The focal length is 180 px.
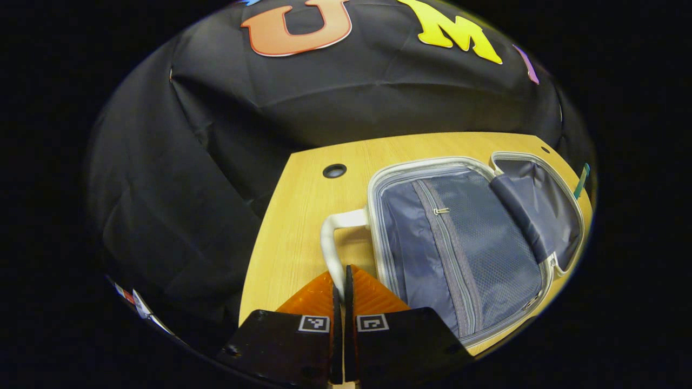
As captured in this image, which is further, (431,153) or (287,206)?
(431,153)

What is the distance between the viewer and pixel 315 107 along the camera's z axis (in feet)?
1.206

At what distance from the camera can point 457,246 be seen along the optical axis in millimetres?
146

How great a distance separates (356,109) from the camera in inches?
14.86

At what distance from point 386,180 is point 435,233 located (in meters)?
0.098

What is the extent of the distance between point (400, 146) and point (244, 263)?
0.639 meters

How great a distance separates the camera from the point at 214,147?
1.221 ft

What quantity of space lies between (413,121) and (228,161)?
0.553m

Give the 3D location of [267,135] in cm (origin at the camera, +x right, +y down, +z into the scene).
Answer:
(-21.6, -19.2, 41.4)

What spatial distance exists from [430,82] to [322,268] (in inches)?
20.36

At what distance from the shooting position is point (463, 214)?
171 millimetres

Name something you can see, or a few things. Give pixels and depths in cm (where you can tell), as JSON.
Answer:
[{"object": "greenish tube", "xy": [582, 181]}, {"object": "white suitcase", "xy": [459, 238], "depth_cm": 15.2}]

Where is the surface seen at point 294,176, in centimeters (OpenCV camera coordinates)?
(-11.1, -5.1, 36.5)

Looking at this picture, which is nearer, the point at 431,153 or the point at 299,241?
the point at 299,241

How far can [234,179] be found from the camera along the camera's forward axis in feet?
1.515

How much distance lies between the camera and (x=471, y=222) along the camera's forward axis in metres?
0.161

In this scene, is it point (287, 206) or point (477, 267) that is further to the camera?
point (287, 206)

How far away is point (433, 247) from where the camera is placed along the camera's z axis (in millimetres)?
154
